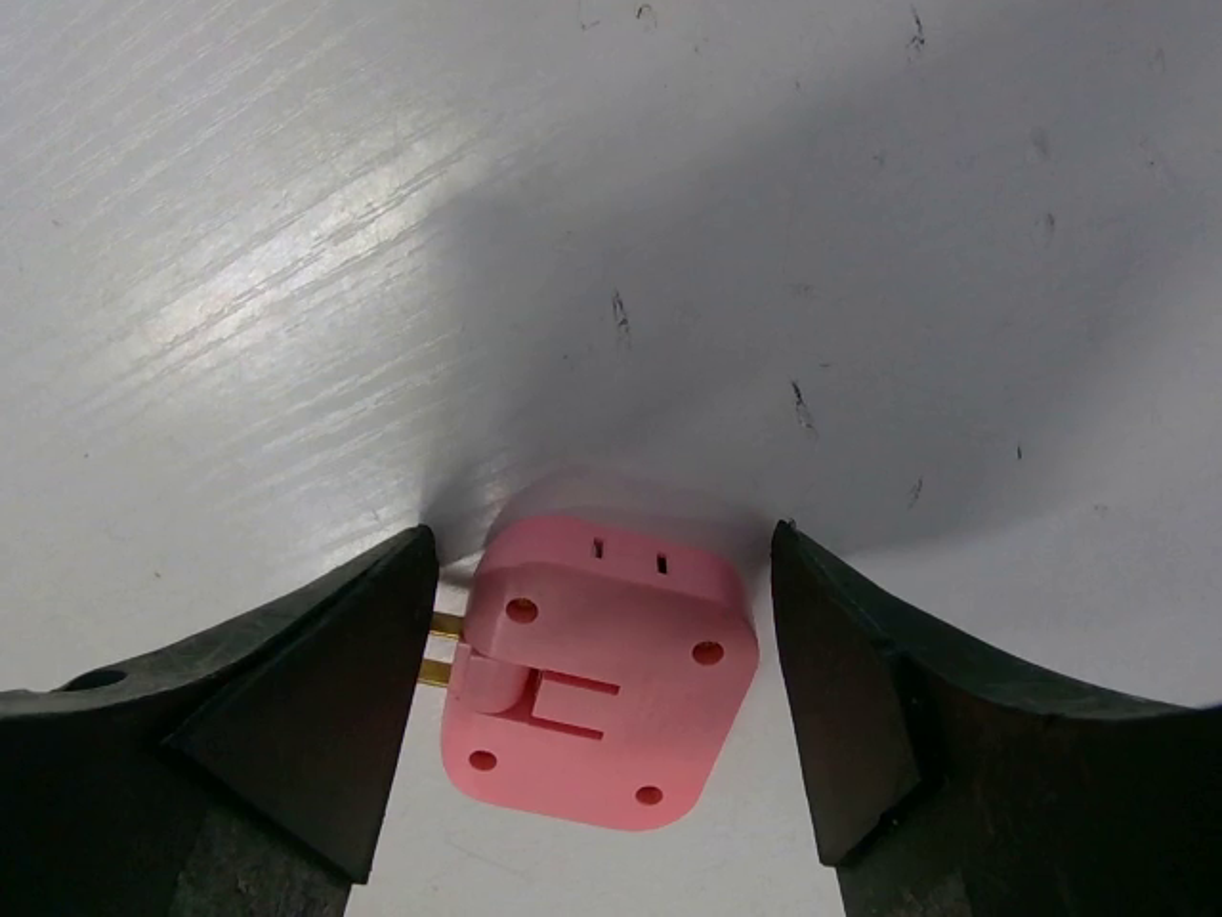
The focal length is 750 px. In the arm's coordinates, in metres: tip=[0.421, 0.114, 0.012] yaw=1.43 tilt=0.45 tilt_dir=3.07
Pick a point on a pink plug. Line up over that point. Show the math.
Pink plug: at (608, 654)
Where the gripper would land: (599, 547)
Gap right in the image ≈ 0.003 m
Gap up in the image ≈ -0.012 m
Image right, in the arm's axes = (cos(yaw), sin(yaw)) = (cos(1.43), sin(1.43)) = (0.140, 0.990)
Image up, in the arm's axes = (-sin(yaw), cos(yaw)) = (-0.990, 0.140)
Move = gap right × image right + gap up × image up = 0.003 × (0.140, 0.990) + (-0.012) × (-0.990, 0.140) = (0.012, 0.001) m
New position = tip + move = (0.421, 0.114) + (0.012, 0.001) = (0.433, 0.115) m
Length of the move = √(0.012² + 0.001²) = 0.012 m
Lined up before the move (within 0.02 m)? 0.012 < 0.02, so yes
